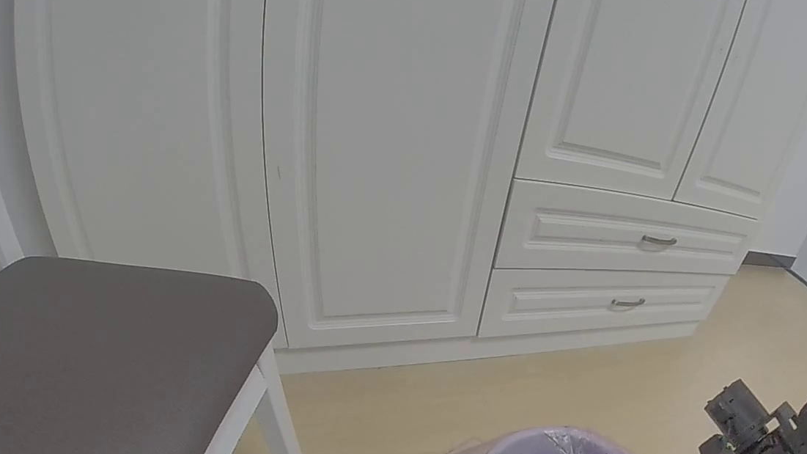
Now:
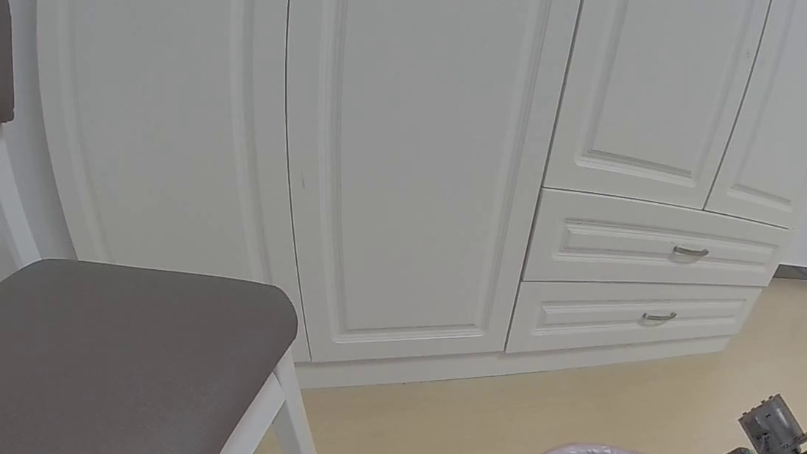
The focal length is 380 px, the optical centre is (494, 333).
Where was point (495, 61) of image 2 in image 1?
[469, 55]
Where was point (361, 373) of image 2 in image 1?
[337, 358]
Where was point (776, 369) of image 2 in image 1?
[744, 354]
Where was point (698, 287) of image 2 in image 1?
[666, 274]
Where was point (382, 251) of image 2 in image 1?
[356, 240]
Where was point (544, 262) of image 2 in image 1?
[515, 251]
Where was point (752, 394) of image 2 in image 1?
[718, 379]
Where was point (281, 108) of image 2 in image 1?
[257, 101]
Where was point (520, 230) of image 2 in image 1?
[491, 219]
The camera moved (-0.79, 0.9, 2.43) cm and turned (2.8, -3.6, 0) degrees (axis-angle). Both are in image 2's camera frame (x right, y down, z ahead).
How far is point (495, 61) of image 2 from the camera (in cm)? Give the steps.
Match in image 1: (469, 55)
Lens distortion: too large to triangulate
Depth by eye ≈ 47.2 cm
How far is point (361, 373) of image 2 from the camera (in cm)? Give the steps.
Match in image 1: (337, 358)
Lens distortion: small
With the camera's turn undone = (337, 358) rotated by (-2.8, 3.6, 0) degrees = (364, 376)
Parallax in x = 364 - 361 = 3 px, too small to triangulate
Depth by eye ≈ 76.3 cm
